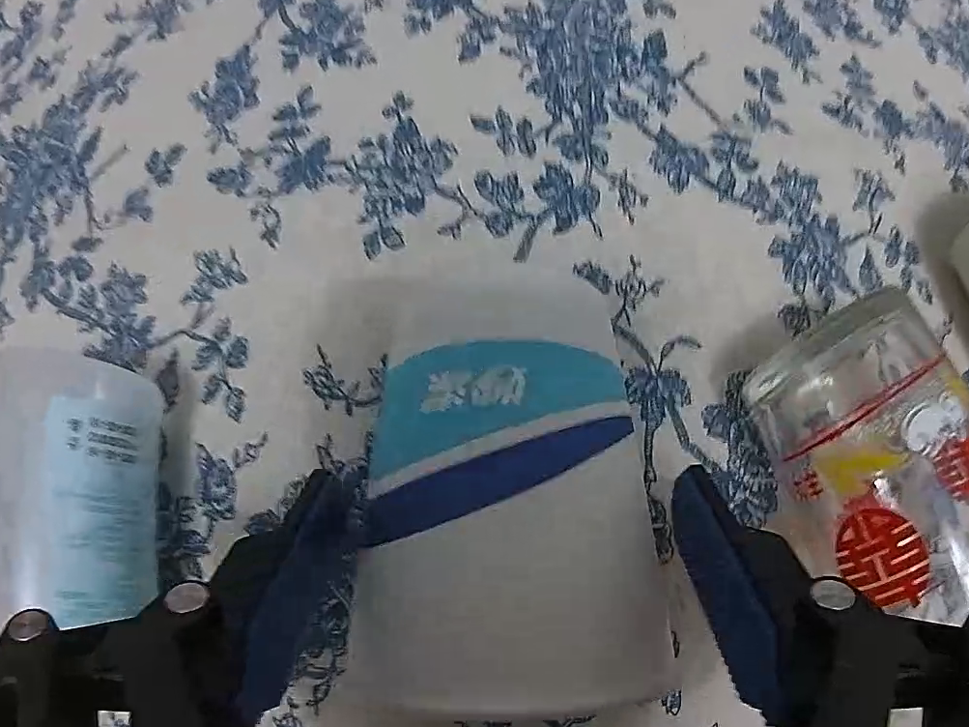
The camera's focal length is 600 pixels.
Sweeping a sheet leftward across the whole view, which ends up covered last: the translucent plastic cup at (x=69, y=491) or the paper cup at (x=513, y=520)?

the translucent plastic cup

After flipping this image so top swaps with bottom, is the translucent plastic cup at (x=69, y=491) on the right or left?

left

